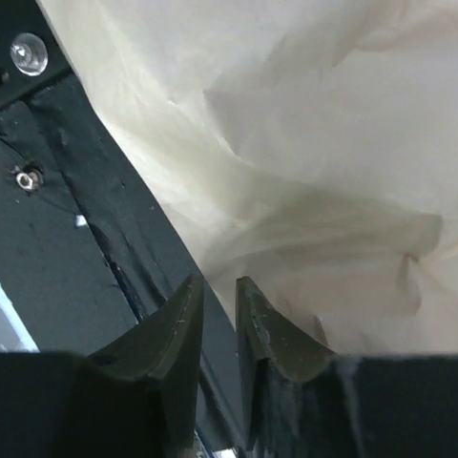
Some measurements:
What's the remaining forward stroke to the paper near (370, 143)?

1.6 cm

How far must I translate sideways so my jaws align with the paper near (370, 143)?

right 4.5 cm

